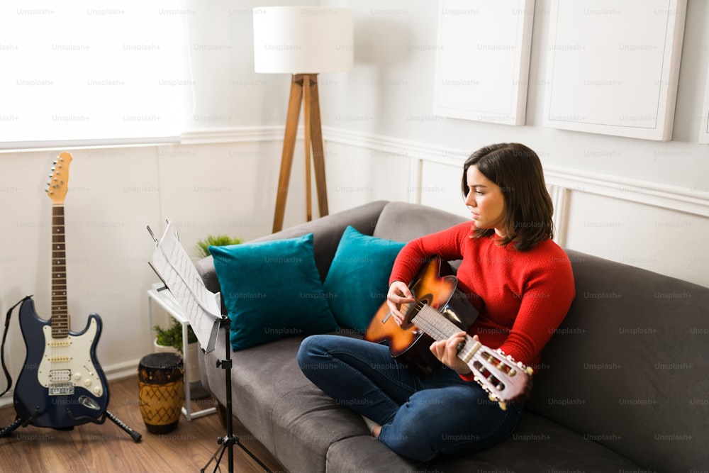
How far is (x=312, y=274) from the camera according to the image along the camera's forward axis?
8.20ft

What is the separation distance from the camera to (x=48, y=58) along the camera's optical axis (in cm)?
275

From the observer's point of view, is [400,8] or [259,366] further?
[400,8]

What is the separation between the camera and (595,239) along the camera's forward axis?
2.20 meters

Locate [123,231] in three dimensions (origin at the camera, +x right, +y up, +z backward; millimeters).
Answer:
(-1051, 23, -3000)

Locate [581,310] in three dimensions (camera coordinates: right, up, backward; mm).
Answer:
(647, -211, -1883)

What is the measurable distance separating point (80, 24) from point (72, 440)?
1712mm

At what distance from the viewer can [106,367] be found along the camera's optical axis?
10.1 ft

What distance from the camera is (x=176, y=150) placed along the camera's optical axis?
3076 millimetres

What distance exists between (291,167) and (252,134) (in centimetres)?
26

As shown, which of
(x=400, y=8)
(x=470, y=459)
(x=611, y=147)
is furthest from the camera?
(x=400, y=8)

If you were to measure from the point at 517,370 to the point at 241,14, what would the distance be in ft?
7.76

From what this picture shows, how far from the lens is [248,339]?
93.0 inches

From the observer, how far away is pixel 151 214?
3.07m

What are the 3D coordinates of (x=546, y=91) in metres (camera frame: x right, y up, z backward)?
(0.66, 0.50, -2.26)

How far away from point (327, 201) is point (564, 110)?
140cm

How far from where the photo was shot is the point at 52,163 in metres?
2.77

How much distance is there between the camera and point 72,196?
2846 mm

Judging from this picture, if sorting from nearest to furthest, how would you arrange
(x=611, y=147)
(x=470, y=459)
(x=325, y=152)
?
(x=470, y=459)
(x=611, y=147)
(x=325, y=152)

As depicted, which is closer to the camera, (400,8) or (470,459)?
(470,459)

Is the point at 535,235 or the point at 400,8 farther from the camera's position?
the point at 400,8

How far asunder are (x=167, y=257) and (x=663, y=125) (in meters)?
1.45

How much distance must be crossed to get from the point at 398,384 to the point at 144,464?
42.5 inches
